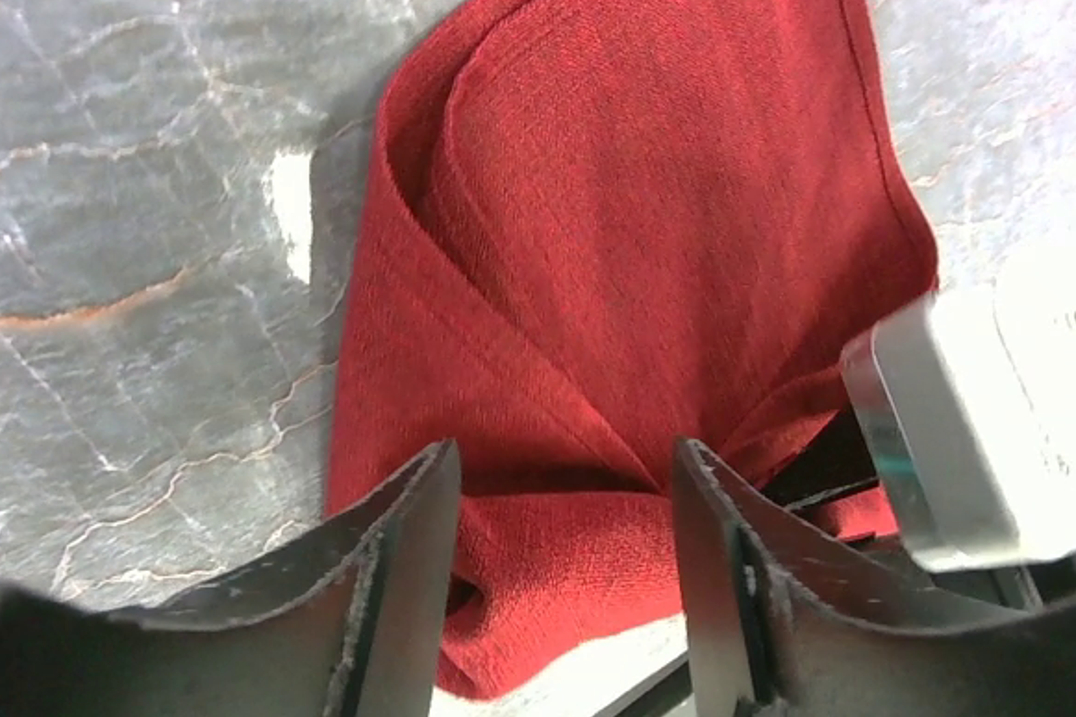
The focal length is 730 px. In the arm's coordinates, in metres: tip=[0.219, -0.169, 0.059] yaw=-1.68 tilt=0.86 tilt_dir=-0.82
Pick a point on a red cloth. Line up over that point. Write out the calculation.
Red cloth: at (641, 212)
Where the gripper would land: (458, 405)
Gap right in the picture ~ 0.066 m
Gap up in the picture ~ 0.044 m
Picture right, in the arm's axes = (cos(yaw), sin(yaw)) = (cos(-1.68), sin(-1.68)) = (-0.109, -0.994)
Picture up, in the arm's axes = (-sin(yaw), cos(yaw)) = (0.994, -0.109)
Move = gap right * picture right + gap up * picture up = 0.066 * (-0.109, -0.994) + 0.044 * (0.994, -0.109) = (0.037, -0.070) m
Target = tip + move = (0.219, -0.169) + (0.037, -0.070) = (0.256, -0.239) m
Length of the move = sqrt(0.037**2 + (-0.070)**2) = 0.079 m
Lined up already (within 0.02 m)? 0.079 >= 0.02, so no
